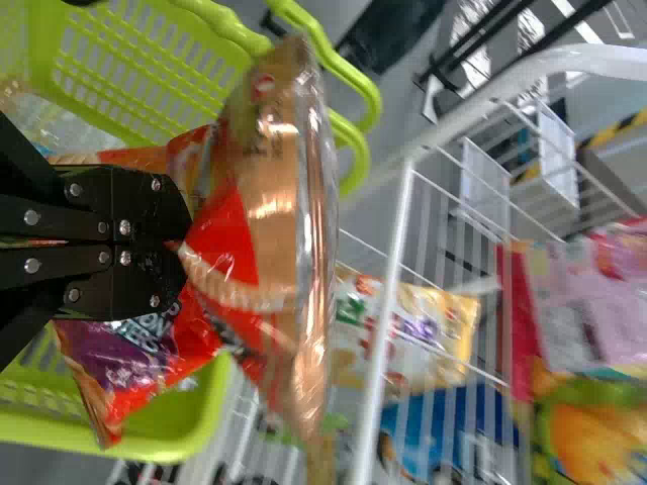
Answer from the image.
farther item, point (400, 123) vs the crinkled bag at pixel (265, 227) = Point (400, 123).
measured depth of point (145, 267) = 137 mm.
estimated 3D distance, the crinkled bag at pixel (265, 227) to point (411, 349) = 445 mm.
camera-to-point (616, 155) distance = 1565 mm.
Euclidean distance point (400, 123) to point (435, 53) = 711 mm.
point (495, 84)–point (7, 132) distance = 322 mm.
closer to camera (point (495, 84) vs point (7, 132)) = Point (7, 132).
